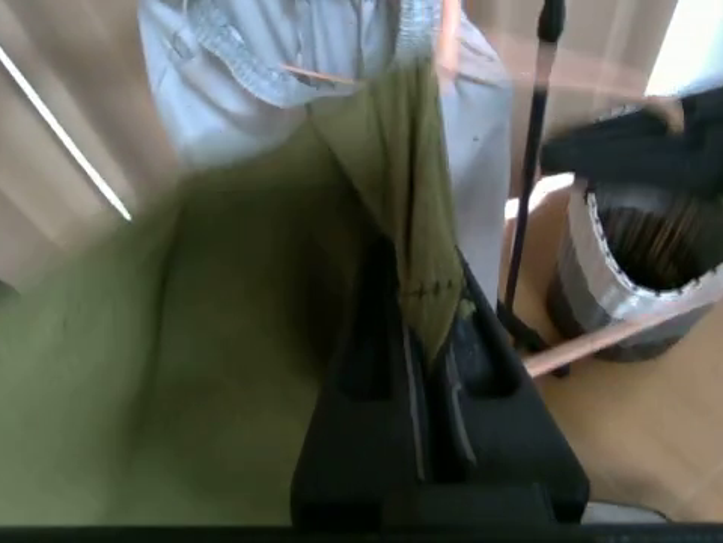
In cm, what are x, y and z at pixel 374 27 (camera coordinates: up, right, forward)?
(20.2, 1.1, 40.2)

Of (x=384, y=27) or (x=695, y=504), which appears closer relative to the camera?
(x=384, y=27)

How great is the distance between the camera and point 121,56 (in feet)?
2.06

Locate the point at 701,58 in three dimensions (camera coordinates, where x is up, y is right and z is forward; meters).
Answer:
(0.504, 0.802, 1.120)

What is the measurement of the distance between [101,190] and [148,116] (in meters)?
0.12

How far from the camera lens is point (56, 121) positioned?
60.4 centimetres

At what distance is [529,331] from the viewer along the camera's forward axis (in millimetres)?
1151

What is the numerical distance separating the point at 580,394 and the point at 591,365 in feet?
0.26

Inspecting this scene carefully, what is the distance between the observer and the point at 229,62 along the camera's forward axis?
0.43 m

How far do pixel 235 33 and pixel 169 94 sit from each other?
0.547ft

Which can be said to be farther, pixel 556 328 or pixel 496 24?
pixel 556 328

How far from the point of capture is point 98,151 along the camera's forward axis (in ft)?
2.15

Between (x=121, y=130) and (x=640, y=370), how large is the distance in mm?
1150

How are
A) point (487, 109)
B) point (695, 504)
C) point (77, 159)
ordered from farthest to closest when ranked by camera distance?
point (695, 504), point (77, 159), point (487, 109)

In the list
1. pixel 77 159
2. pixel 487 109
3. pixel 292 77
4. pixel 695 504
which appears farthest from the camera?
pixel 695 504

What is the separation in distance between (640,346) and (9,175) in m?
1.17

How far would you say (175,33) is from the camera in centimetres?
50.9

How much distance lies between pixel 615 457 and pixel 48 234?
44.63 inches

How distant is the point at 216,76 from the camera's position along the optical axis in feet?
1.65

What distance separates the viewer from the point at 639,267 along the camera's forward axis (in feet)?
3.72

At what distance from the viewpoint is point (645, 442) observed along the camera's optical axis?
3.350ft

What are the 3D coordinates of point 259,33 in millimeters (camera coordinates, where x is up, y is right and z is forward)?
(231, -99, 473)

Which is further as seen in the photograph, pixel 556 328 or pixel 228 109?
pixel 556 328
